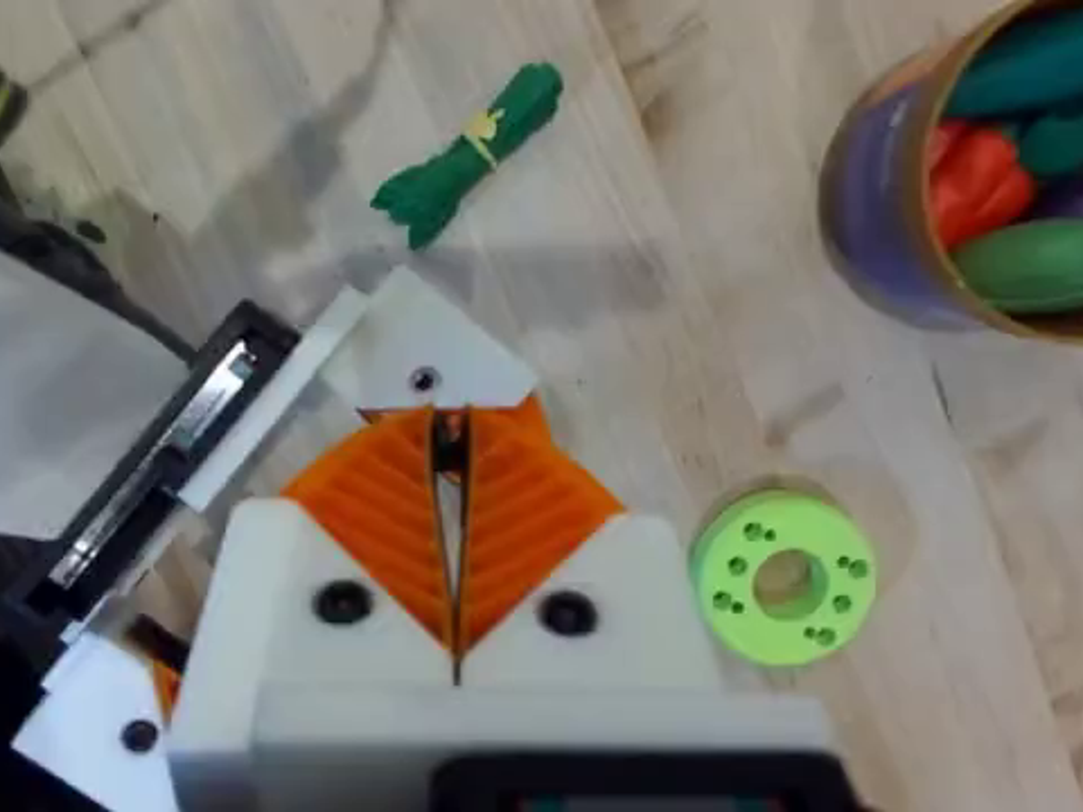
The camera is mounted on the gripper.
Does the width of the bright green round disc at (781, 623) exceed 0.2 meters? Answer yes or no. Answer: No.
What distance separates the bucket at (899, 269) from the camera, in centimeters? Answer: 34.2 centimeters.
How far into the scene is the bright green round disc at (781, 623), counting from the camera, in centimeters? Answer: 41.3 centimeters.
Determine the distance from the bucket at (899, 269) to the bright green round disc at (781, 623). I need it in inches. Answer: 7.2 inches.
